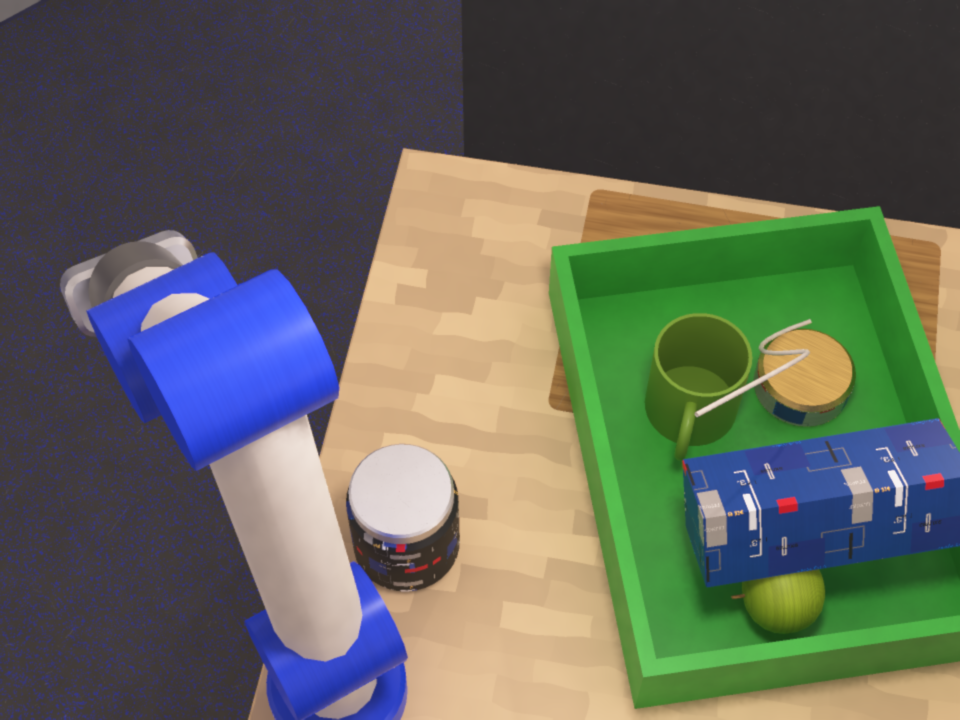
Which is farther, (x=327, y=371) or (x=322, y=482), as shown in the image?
(x=322, y=482)

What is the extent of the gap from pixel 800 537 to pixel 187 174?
1.669 metres

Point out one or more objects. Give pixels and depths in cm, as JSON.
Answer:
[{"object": "jar", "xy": [404, 517], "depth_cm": 115.6}, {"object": "can", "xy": [806, 381], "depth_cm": 129.7}]

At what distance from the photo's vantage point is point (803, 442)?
3.871 ft

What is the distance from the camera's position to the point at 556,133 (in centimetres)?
196.0

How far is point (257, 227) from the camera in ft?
8.222

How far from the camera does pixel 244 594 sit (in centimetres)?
216.6

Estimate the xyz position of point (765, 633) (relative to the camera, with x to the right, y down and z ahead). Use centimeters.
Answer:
(23.2, 22.2, 121.5)

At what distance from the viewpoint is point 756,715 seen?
1183 mm

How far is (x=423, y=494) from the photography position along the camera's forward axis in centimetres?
116.6

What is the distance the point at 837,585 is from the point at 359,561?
395 millimetres

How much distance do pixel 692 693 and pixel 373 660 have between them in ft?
0.884

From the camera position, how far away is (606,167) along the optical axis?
2.000m

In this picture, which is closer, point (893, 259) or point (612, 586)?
point (612, 586)

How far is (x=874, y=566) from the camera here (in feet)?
4.084

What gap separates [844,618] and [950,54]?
2.576ft

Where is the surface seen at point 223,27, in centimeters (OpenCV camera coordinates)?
(-47.0, -60.9, 274.1)

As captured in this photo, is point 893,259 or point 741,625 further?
point 893,259
